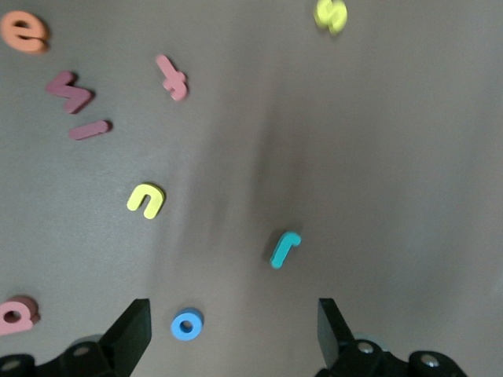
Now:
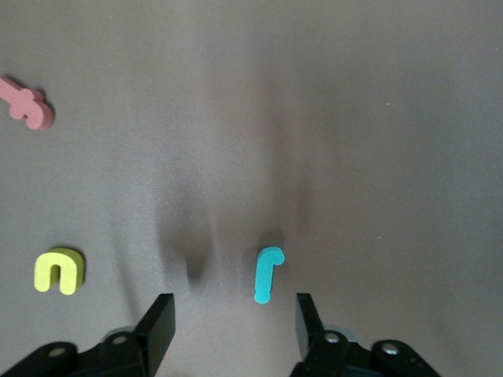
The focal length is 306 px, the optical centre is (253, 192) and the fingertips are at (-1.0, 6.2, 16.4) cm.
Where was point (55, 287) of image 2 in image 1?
[140, 210]
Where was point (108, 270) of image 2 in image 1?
[178, 211]
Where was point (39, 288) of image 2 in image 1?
[129, 207]
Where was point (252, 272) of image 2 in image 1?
[274, 245]
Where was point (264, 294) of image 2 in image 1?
[278, 261]
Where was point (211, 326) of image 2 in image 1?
[231, 276]
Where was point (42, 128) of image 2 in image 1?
[180, 100]
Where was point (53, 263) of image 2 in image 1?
[146, 193]
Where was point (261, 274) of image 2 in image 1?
[281, 248]
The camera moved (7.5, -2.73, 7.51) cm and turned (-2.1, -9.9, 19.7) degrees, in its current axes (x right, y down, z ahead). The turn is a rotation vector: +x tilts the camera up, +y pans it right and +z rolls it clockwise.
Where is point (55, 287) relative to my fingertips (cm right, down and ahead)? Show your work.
Same point in image 1: (140, 210)
Lens distortion: small
Without the rotation = (140, 210) rotated by (2.1, 9.9, -19.7) degrees = (206, 225)
Parallax in x = 206 − 55 = 151 px
Pixels from centre = 206 − 253 = -47 px
Depth = (focal length × move right − pixels from centre × move ahead) / parallax = (306 × 7.5 − (-47) × 7.51) / 151 = (2295 − (-352.97)) / 151 = 2647.97 / 151 = 17.5 cm
Right of the camera ≈ -11.5 cm
Down from the camera ≈ 5.6 cm
Offset = (right, down, depth) − fingertips = (-11.5, 5.6, 17.5) − (-1.0, 6.2, 16.4) = (-10.5, -0.6, 1.1) cm
Between the fingers? no
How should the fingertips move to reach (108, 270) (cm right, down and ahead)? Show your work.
Same point in image 1: (178, 211)
Lens distortion: small
Without the rotation = (178, 211) rotated by (2.1, 9.9, -19.7) degrees = (240, 214)
Parallax in x = 240 − 108 = 132 px
Pixels from centre = 240 − 253 = -13 px
Depth = (focal length × move right − pixels from centre × move ahead) / parallax = (306 × 7.5 − (-13) × 7.51) / 132 = (2295 − (-97.63)) / 132 = 2392.63 / 132 = 18.1 cm
Right of the camera ≈ -8.8 cm
Down from the camera ≈ 4.7 cm
Offset = (right, down, depth) − fingertips = (-8.8, 4.7, 18.1) − (-1.0, 6.2, 16.4) = (-7.8, -1.5, 1.7) cm
Between the fingers? no
